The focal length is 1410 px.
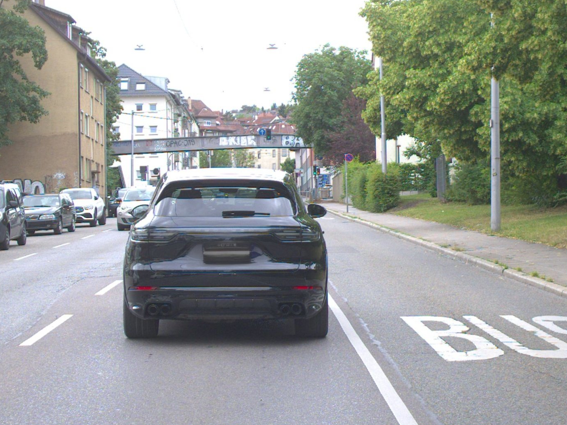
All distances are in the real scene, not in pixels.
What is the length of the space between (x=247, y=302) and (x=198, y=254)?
66 centimetres

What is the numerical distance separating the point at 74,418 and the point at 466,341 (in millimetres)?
5430

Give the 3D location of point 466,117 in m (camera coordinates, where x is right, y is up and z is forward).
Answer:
(5.43, 2.81, 41.93)

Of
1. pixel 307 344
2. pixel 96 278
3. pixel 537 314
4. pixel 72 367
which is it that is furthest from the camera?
pixel 96 278

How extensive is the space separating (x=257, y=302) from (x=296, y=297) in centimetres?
38

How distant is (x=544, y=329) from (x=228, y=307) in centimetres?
403

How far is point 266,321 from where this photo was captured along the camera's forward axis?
1267 cm

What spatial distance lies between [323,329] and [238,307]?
1.07 m

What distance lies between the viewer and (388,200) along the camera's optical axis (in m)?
67.0

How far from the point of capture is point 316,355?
1259cm

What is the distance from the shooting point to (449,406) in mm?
9708

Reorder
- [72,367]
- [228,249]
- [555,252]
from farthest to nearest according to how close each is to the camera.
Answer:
[555,252], [228,249], [72,367]

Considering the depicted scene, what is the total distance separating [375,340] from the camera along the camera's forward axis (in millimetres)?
13768

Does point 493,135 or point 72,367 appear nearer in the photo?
point 72,367

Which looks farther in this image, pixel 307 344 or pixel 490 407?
pixel 307 344

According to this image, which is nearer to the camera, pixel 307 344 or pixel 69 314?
pixel 307 344

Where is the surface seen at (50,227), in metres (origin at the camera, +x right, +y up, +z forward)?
(-7.95, -0.51, 48.20)

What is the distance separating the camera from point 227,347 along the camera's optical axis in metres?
13.1

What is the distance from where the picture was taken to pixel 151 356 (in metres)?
12.5

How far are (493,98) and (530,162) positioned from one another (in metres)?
3.00

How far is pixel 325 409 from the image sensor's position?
9.58 meters

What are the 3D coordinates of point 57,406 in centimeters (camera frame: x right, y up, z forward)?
(-156, -134, 979)

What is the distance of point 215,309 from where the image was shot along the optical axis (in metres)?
12.5
